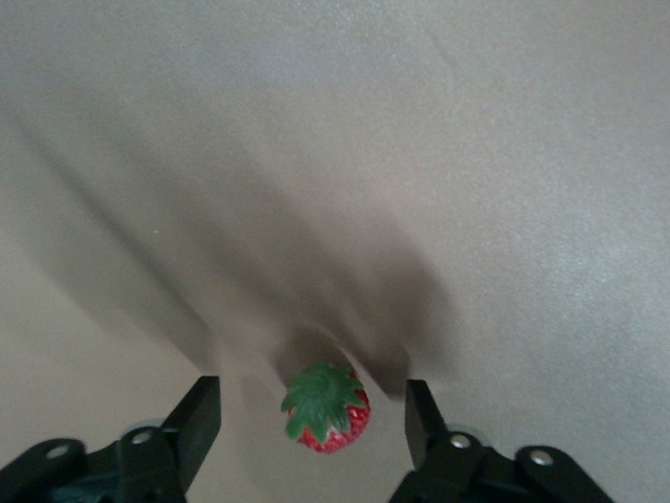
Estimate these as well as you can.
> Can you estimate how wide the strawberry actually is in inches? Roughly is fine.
I'd estimate 1 inch.
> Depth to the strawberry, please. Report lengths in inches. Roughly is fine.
Maybe 5 inches.
